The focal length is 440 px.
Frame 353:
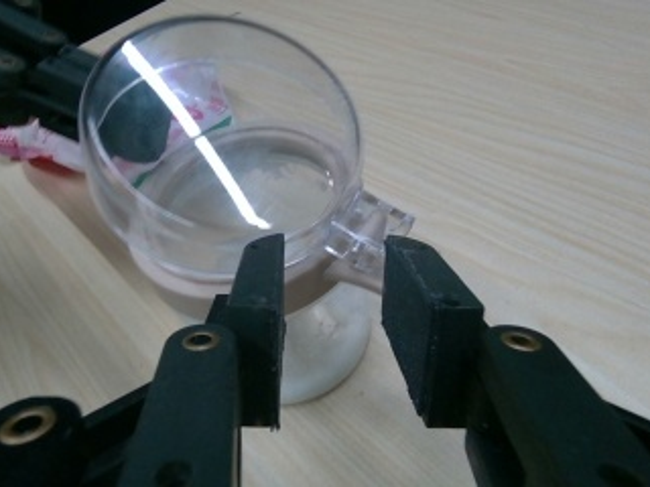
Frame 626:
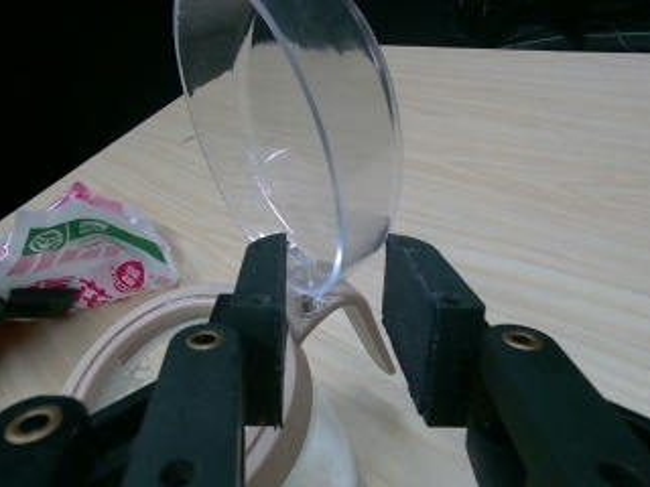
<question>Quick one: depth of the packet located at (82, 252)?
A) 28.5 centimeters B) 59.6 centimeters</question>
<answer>A</answer>
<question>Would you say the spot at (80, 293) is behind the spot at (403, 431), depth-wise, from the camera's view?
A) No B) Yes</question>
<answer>B</answer>
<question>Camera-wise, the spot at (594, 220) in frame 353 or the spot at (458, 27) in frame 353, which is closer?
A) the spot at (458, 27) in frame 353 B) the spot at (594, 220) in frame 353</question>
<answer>B</answer>
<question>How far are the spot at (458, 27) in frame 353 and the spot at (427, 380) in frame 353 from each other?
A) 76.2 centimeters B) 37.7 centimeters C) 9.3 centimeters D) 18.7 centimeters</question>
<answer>B</answer>
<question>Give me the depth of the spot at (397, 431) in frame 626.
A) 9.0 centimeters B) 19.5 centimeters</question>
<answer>B</answer>
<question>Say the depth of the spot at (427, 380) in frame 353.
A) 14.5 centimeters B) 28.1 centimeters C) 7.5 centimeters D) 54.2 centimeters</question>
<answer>C</answer>
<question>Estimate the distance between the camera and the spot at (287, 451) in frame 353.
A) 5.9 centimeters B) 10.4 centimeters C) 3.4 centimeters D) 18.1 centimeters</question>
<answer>D</answer>
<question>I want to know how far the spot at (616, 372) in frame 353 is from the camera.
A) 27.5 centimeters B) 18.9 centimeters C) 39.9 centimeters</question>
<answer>B</answer>
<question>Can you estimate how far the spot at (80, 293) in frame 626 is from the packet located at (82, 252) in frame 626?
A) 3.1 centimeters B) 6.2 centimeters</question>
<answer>A</answer>
